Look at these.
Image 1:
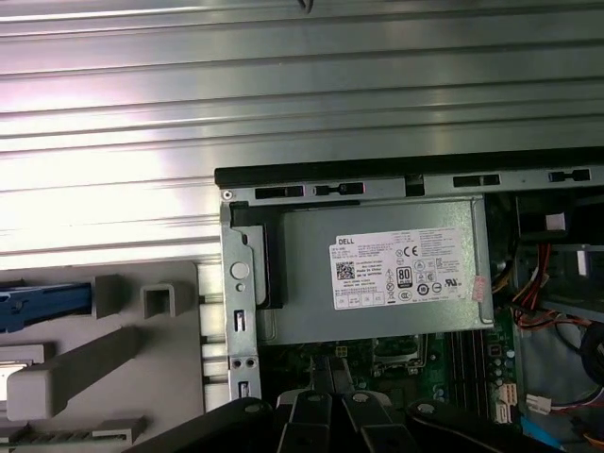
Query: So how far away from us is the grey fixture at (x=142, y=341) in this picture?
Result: 36.3 cm.
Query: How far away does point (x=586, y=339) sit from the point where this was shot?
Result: 31.5 cm.
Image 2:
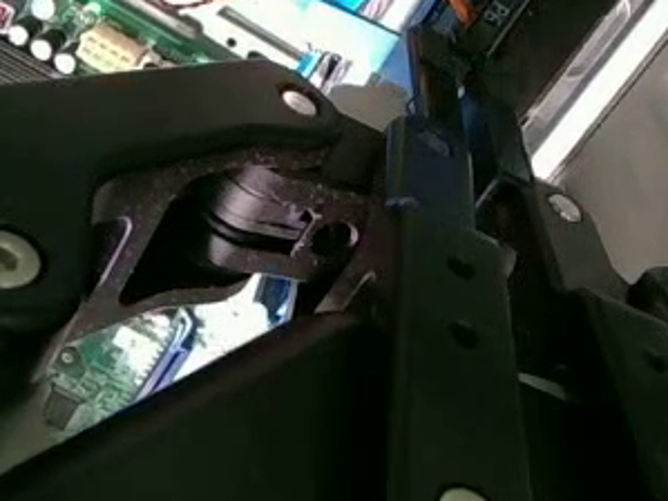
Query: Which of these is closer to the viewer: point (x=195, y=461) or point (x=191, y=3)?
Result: Point (x=195, y=461).
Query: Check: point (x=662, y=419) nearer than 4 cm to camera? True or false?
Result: False.
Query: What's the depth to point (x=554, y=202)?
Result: 12.7 cm.
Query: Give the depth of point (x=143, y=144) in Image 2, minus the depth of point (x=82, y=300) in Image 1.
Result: -22.4 cm.
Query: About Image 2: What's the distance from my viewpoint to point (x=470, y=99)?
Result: 14.2 cm.
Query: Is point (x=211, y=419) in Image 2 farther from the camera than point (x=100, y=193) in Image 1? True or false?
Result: False.
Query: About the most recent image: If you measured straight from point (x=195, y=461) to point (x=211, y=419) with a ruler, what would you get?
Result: 0.5 cm.
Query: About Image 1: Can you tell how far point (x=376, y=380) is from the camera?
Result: 34.9 cm.
